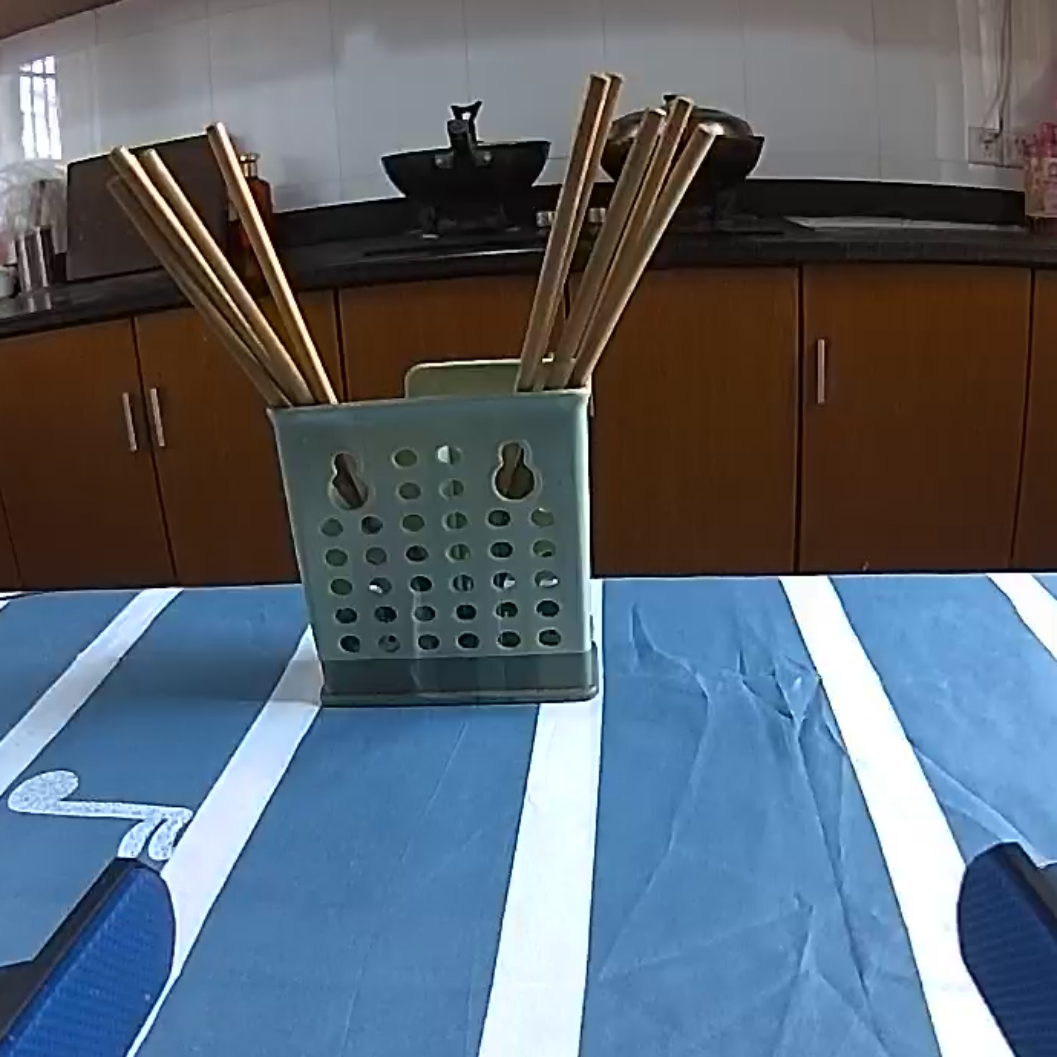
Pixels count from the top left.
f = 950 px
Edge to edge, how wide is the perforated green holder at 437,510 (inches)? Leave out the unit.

5.2

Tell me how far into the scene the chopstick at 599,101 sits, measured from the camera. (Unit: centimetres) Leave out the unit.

30.4

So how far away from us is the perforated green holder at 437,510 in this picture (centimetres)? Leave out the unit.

40.2

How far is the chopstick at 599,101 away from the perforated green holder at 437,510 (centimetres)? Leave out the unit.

18.3

